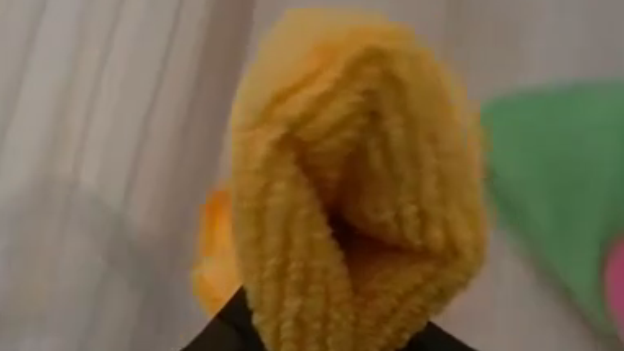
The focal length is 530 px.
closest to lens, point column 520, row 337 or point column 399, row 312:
point column 399, row 312
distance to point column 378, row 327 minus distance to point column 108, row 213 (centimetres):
-23.0
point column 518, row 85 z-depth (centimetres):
29.7
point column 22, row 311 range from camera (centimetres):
29.1
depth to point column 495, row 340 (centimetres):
26.8
